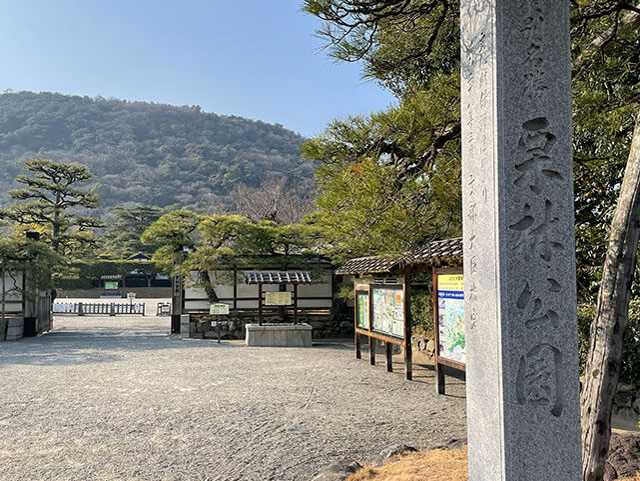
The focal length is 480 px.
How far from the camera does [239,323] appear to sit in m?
15.5

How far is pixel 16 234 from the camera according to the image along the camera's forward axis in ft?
62.4

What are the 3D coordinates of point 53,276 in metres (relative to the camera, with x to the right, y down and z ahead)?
(-8.66, 1.17, 15.39)

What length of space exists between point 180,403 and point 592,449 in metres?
5.46

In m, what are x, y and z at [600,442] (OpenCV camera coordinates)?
(1.45, 1.04, 2.51)

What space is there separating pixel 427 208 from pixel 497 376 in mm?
4256

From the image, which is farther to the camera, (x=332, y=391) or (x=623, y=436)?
(x=332, y=391)

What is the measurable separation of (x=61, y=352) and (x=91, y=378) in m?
3.83

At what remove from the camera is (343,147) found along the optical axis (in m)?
5.26

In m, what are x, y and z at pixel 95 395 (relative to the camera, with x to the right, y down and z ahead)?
(-3.36, 2.32, 7.04)

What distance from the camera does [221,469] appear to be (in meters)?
4.22

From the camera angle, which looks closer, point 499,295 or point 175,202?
point 499,295

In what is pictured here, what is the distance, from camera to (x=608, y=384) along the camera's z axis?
2514mm

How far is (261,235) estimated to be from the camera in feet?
50.5

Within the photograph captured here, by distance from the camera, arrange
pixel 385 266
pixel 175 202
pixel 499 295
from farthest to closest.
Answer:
pixel 175 202 → pixel 385 266 → pixel 499 295

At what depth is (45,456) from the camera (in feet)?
14.6

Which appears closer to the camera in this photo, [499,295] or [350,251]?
[499,295]

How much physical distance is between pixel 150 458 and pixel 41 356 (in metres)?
8.01

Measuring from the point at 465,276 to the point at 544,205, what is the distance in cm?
47

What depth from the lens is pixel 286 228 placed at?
1570cm

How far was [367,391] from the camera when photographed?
7.52 metres

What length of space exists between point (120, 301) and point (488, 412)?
30281 millimetres

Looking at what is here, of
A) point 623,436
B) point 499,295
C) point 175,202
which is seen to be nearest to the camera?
point 499,295
